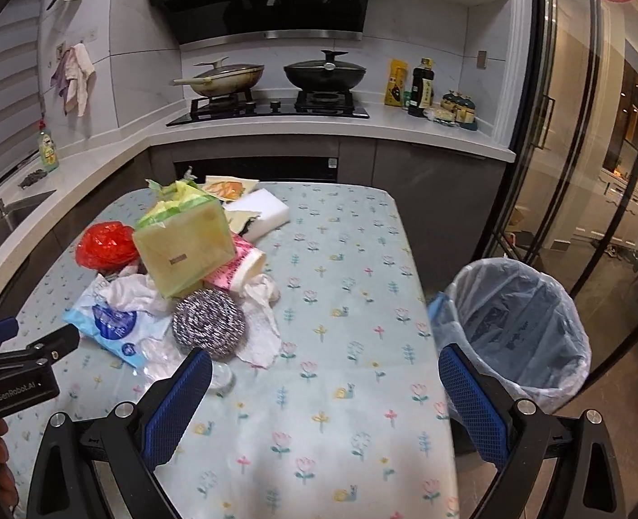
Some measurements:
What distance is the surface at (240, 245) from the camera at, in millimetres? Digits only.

300

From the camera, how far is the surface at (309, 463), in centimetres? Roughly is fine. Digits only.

19

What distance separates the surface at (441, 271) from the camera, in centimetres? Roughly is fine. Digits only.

120

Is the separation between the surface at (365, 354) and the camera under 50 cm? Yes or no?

yes

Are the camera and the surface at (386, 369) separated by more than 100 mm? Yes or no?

yes

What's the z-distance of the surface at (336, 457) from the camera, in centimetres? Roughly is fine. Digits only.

19

